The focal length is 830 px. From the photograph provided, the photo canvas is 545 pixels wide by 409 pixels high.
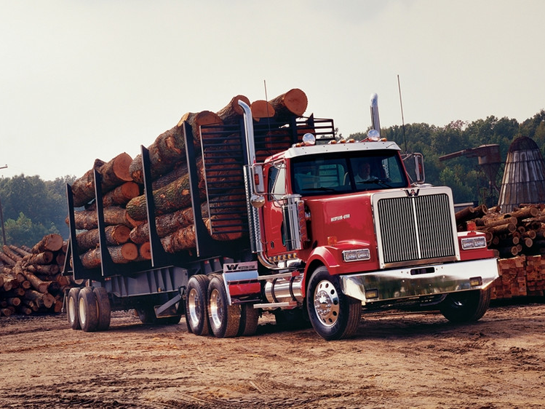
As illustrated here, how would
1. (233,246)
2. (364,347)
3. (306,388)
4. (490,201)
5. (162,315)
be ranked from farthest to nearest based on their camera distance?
(490,201) > (162,315) > (233,246) > (364,347) > (306,388)

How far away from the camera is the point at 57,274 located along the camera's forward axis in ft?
96.0

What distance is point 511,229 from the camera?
1739 centimetres

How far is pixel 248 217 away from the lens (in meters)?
14.3

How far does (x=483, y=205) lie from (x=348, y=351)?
870 cm

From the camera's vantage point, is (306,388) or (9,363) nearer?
(306,388)

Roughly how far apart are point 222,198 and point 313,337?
3.04 metres

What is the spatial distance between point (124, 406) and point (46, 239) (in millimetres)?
22223

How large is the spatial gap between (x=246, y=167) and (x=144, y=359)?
3.70m

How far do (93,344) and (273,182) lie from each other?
16.0ft

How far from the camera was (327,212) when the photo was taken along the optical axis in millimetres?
12503

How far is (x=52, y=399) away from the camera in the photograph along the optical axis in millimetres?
8703

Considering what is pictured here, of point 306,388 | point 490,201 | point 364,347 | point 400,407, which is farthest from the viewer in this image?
point 490,201

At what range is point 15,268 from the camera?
30297mm

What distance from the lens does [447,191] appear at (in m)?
12.0

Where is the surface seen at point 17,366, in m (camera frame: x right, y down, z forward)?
(-3.76, 2.39, 12.24)

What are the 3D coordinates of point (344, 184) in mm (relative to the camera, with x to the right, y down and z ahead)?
(1128, -313, 12977)

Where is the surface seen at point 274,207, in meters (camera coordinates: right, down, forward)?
(0.04, 0.05, 13.51)

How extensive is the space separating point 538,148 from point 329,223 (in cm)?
5194

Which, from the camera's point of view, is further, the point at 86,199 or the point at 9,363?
the point at 86,199

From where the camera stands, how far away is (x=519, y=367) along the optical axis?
8827mm

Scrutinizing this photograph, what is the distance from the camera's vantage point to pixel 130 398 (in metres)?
8.43

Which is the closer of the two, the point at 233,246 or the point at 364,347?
the point at 364,347
